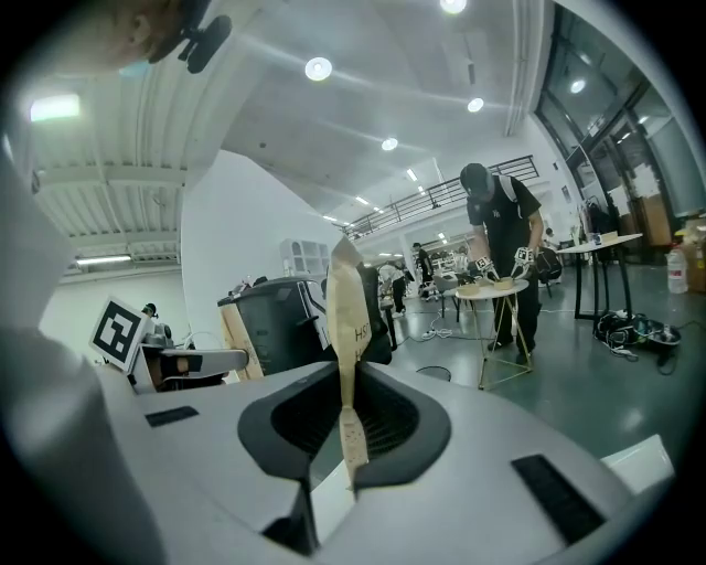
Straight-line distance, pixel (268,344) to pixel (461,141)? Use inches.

Around 303.0 inches.

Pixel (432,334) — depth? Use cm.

I'd say 207.7 centimetres.

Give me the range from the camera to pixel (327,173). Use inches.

About 233.9 inches.

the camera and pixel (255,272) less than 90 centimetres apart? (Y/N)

N

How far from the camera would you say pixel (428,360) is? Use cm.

Roughly 150.5 centimetres.

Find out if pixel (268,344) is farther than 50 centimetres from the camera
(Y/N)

Y

